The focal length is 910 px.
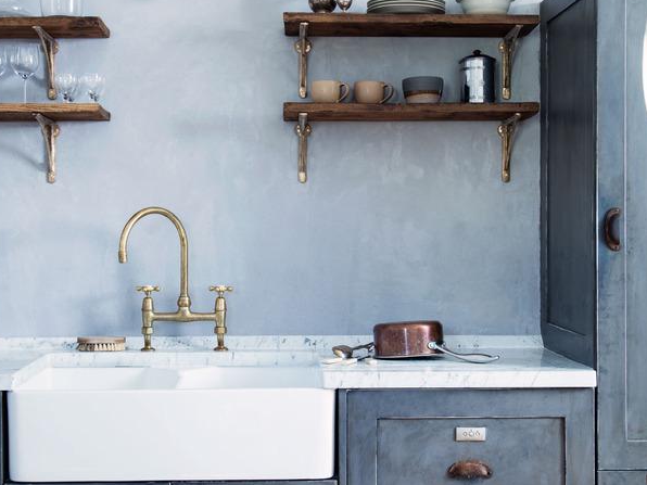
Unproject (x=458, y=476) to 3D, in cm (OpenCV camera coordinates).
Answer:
(33, 58, 224)

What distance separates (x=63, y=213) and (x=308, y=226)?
0.75 meters

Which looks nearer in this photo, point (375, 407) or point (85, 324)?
point (375, 407)

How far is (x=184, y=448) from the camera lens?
7.22 ft

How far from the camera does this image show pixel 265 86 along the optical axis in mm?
2781

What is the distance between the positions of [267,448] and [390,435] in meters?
0.30

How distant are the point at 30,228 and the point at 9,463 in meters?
0.81

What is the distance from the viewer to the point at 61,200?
9.06 ft

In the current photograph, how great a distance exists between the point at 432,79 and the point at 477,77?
0.47 feet

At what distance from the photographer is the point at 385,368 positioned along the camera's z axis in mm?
2322

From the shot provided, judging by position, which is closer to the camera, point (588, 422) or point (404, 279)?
point (588, 422)

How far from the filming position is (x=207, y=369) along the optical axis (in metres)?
2.60

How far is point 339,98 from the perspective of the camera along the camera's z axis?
2.67m

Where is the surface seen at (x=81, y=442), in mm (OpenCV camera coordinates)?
(-585, 484, 2192)

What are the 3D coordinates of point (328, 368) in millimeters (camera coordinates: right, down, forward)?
(12, 317, 2280)

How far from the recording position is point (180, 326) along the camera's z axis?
9.10ft

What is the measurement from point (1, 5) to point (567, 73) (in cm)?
163

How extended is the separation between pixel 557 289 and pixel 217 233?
3.36ft

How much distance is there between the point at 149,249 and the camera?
2772 mm

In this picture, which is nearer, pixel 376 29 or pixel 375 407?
pixel 375 407

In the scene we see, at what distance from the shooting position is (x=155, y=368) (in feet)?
8.55
